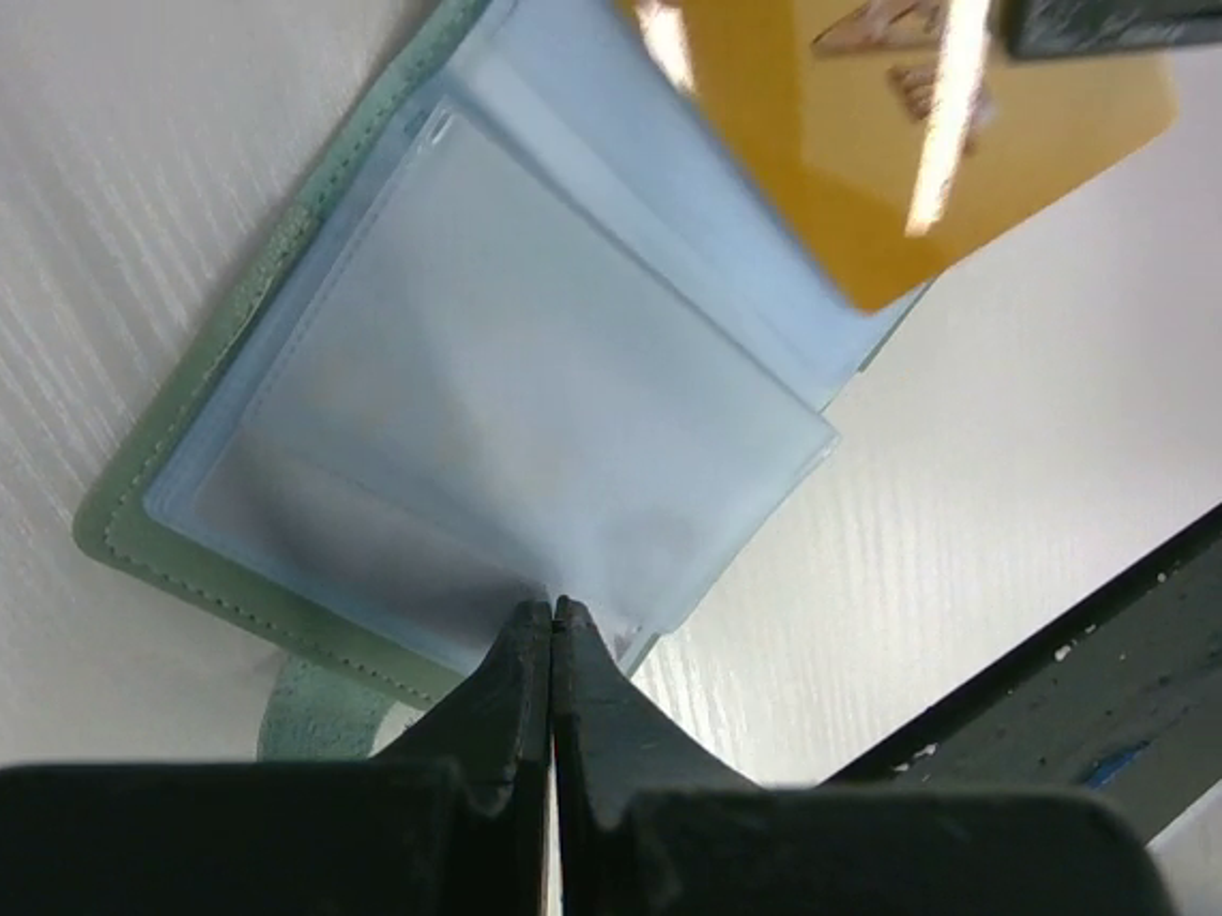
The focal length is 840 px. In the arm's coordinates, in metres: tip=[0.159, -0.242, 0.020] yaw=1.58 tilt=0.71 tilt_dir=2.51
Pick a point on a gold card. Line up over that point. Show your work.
Gold card: at (820, 95)
Going straight down, the gripper lands at: (529, 602)
Gap right in the picture: about 0.039 m
Gap up in the picture: about 0.086 m
Picture right, in the arm's axes = (cos(yaw), sin(yaw)) = (cos(1.58), sin(1.58)) = (-0.009, 1.000)
Picture up, in the arm's axes = (-sin(yaw), cos(yaw)) = (-1.000, -0.009)
Move = gap right * picture right + gap up * picture up = 0.039 * (-0.009, 1.000) + 0.086 * (-1.000, -0.009) = (-0.086, 0.038) m
Target = tip + move = (0.159, -0.242) + (-0.086, 0.038) = (0.073, -0.204) m
Length of the move = sqrt((-0.086)^2 + 0.038^2) = 0.094 m
Lined up already (within 0.02 m)? 0.094 >= 0.02, so no
